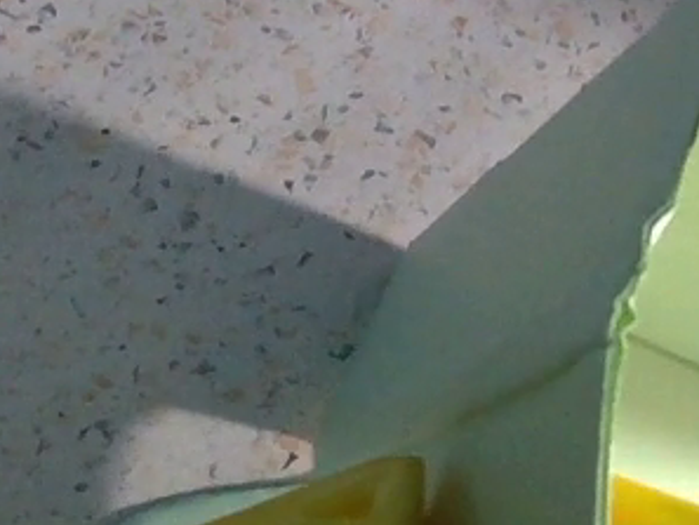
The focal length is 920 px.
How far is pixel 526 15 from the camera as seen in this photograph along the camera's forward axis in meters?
0.19

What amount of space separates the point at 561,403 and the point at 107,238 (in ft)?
0.35

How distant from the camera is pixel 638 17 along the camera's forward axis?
199mm

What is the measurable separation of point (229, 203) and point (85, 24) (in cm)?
4.2

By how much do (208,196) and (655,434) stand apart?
9.3 cm

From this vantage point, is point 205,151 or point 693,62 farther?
point 205,151

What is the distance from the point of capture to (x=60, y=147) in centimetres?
16.2

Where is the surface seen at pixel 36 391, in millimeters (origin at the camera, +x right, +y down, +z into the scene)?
(-48, 20, 151)

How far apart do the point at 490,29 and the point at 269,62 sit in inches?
1.90

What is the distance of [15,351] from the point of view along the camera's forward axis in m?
0.15

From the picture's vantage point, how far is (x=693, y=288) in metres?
0.15

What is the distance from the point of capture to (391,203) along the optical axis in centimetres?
17.3

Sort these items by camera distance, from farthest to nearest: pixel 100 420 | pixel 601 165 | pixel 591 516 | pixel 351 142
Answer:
pixel 351 142 > pixel 100 420 > pixel 601 165 > pixel 591 516

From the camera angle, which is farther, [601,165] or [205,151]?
[205,151]

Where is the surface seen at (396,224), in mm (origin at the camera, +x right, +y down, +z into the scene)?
(9, -7, 172)

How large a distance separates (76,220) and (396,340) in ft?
0.20

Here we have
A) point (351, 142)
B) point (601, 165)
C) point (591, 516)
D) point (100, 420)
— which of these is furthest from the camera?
point (351, 142)

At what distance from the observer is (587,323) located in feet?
0.23

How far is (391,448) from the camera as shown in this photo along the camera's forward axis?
0.358 ft

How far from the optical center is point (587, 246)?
7.9cm

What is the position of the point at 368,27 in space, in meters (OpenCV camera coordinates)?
(0.004, -0.047, 0.182)

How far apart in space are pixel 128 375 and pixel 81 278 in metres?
0.02

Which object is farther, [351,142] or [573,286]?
[351,142]
